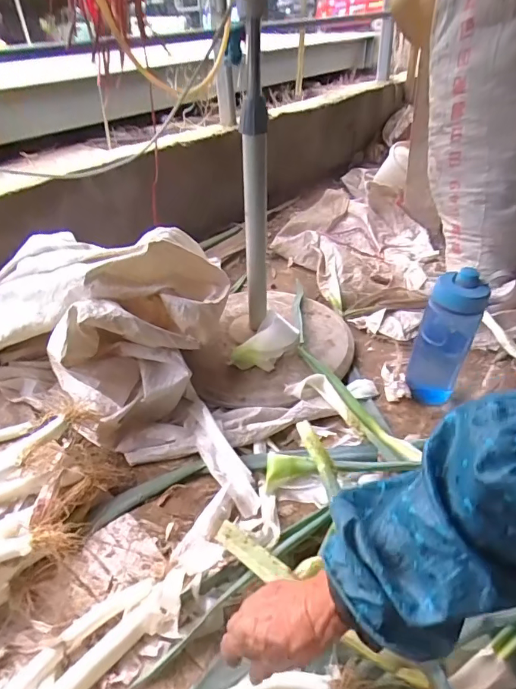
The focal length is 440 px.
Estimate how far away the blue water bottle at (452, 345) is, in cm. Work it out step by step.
Edge pixels: (471, 267), (419, 402)
Real size ≈ 24.4 cm
Size in the image = sqrt((471 - 419)^2 + (402 - 267)^2) = 145 px
Depth = focal length * real size / size in the image = 440 * 24.4 / 145 = 74.0 cm
